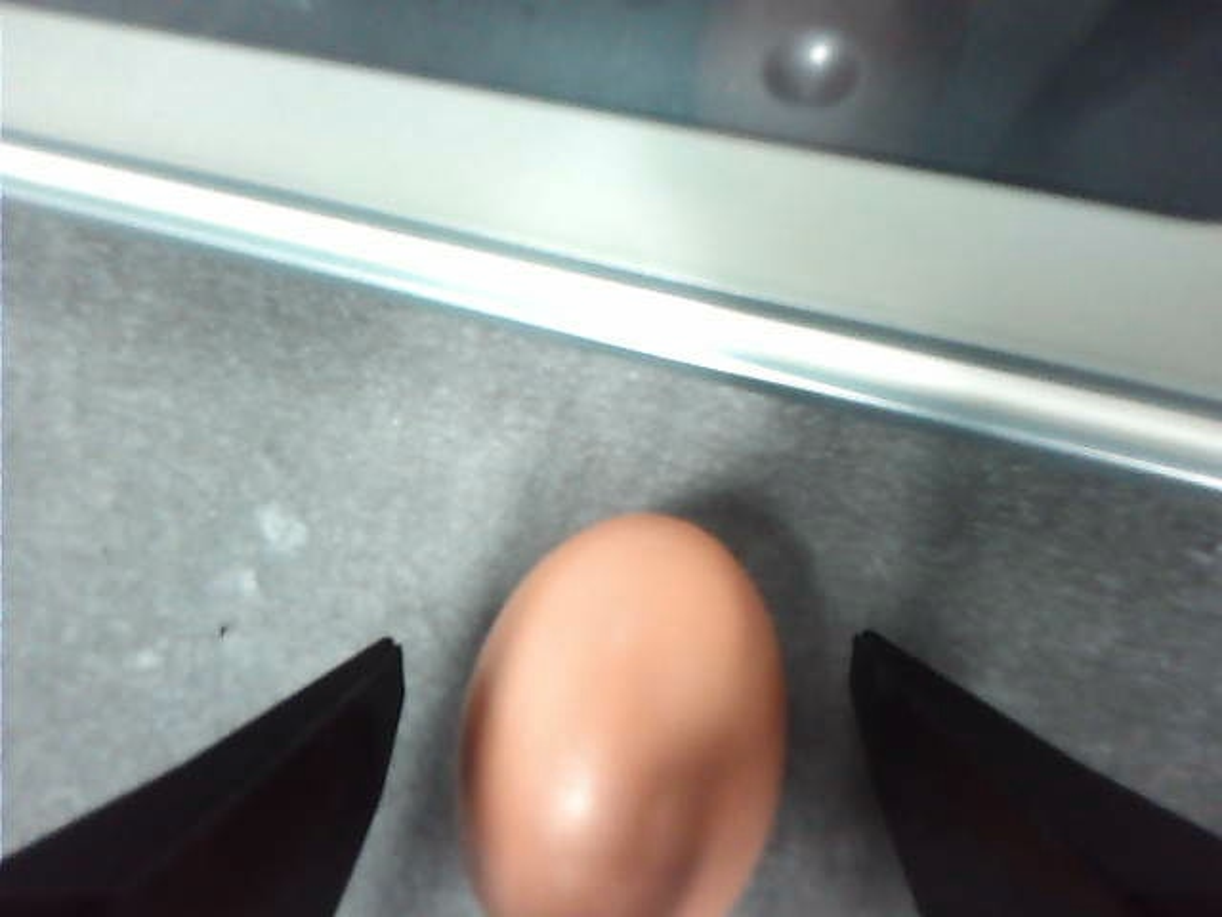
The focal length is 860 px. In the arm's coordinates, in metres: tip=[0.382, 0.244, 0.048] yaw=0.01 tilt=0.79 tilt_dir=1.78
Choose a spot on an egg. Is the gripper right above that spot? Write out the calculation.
Egg: pixel (623, 717)
Where the gripper would land: (633, 662)
Offset right in the image ≈ 0.002 m
Offset up in the image ≈ -0.009 m
Image right, in the arm's axes = (cos(yaw), sin(yaw)) = (cos(0.01), sin(0.01)) = (1.000, 0.010)
Image up, in the arm's axes = (-sin(yaw), cos(yaw)) = (-0.010, 1.000)
Move = offset right · image right + offset up · image up = 0.002 · (1.000, 0.010) + (-0.009) · (-0.010, 1.000) = (0.002, -0.009) m
Goal = tip + move = (0.382, 0.244) + (0.002, -0.009) = (0.384, 0.235) m
Length of the move = √(0.002² + (-0.009)²) = 0.009 m
Lined up (within 0.02 m)? 0.009 < 0.02, so yes
